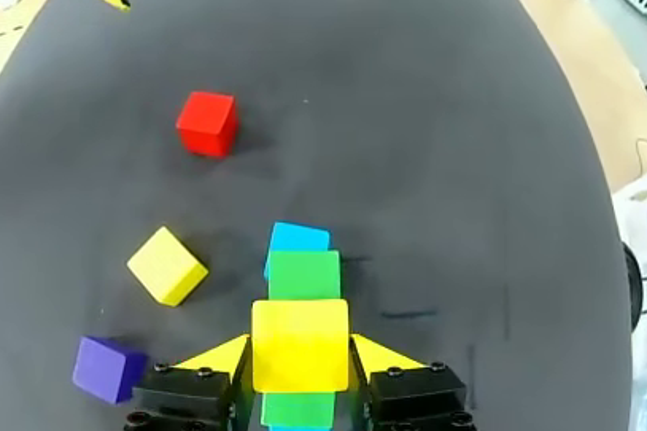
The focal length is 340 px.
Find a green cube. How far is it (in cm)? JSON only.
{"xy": [304, 275], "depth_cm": 13.8}
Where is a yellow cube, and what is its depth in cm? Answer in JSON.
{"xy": [299, 336], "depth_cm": 9.8}
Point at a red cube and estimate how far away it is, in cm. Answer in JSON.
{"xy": [209, 121], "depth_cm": 19.5}
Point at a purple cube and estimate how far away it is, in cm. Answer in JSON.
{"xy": [108, 368], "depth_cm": 14.0}
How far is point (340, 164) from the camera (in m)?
0.23
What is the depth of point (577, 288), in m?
0.21
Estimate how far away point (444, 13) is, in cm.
30.8
